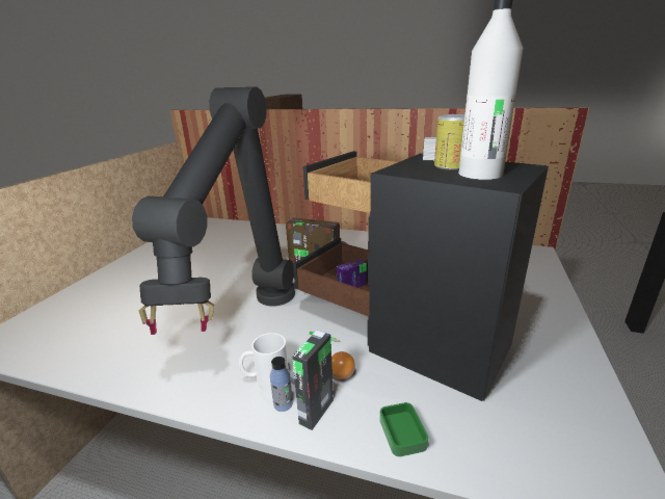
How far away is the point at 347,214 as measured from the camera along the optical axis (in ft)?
6.000

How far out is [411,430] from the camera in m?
0.814

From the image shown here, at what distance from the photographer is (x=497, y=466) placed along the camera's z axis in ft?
2.425

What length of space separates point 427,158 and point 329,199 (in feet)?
0.852

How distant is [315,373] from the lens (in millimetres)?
787

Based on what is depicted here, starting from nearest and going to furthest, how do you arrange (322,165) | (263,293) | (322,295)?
(322,165) < (322,295) < (263,293)

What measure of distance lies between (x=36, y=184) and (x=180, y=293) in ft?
2.899

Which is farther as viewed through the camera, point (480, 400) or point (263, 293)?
point (263, 293)

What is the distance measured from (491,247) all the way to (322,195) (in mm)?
424

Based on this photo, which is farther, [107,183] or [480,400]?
[107,183]

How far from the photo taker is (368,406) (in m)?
0.879

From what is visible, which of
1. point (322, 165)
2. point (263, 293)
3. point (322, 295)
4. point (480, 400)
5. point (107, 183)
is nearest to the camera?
point (480, 400)

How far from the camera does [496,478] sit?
0.717 metres

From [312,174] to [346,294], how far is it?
1.096 feet

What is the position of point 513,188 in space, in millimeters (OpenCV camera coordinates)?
(333, -112, 705)

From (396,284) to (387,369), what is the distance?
0.239 metres

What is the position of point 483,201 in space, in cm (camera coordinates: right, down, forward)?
(28.2, -9.0, 71.6)

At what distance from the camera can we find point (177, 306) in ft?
4.232

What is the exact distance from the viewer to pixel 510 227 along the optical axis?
0.703 meters

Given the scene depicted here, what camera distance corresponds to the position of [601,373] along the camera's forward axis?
37.37 inches

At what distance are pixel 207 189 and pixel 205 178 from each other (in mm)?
25

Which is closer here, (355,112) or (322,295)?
(322,295)

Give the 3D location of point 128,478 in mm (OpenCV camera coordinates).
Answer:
(-768, 862, 1442)
